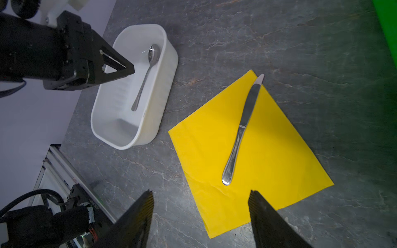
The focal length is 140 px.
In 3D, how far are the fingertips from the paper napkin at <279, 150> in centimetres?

~17.2 centimetres

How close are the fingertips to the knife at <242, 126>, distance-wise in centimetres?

~16.9 centimetres

